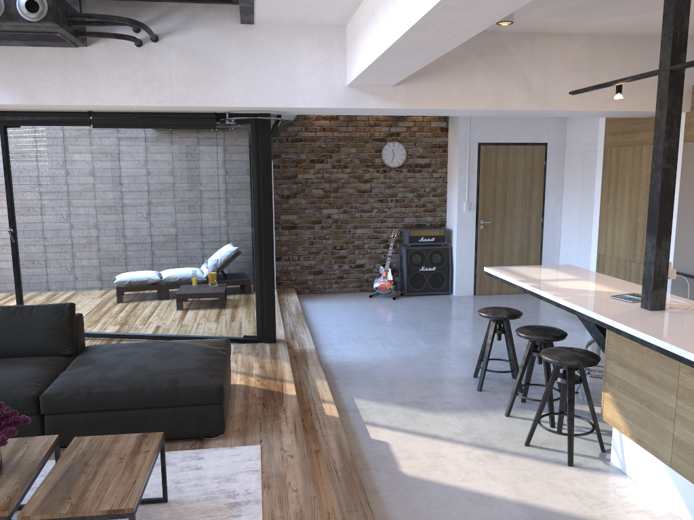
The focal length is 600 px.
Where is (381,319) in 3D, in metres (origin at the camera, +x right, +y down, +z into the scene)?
(0.41, 0.60, 7.19)

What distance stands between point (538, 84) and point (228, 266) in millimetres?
3104

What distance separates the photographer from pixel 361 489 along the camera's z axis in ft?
10.4

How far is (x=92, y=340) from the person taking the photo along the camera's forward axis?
18.8 ft

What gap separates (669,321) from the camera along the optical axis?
341 cm

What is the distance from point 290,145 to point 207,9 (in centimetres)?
378

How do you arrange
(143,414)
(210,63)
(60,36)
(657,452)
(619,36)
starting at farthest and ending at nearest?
(619,36), (210,63), (60,36), (143,414), (657,452)

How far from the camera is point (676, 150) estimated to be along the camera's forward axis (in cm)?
351

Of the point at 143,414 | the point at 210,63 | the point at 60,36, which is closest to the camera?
the point at 143,414

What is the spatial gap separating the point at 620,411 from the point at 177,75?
3.81 metres

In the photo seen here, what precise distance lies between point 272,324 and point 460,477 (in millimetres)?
2496

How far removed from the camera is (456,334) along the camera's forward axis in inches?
257

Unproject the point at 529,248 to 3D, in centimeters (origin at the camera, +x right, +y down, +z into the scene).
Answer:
(260, -30, 854)

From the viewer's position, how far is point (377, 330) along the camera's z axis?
6.68 meters

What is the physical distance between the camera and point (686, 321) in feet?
11.2

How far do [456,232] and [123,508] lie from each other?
6.75 m

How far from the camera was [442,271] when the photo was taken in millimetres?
8511

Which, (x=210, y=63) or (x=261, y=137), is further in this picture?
(x=261, y=137)

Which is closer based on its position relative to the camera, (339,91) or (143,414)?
(143,414)

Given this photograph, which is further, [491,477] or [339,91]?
[339,91]

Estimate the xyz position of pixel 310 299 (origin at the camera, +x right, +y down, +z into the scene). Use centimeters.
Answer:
(-51, 42, 831)

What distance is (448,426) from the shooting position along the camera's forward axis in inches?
164

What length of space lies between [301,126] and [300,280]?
7.08ft
